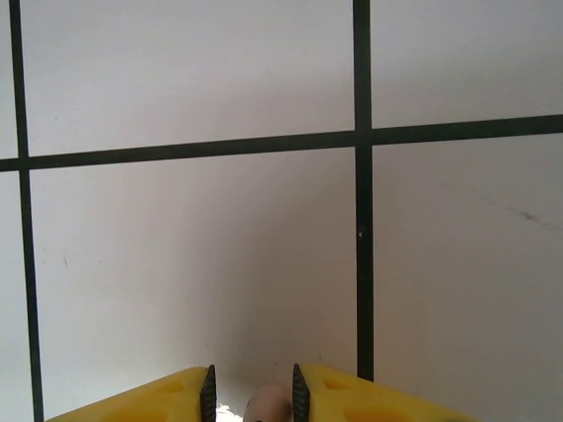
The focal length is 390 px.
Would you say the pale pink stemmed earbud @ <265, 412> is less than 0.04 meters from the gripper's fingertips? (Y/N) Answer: Y
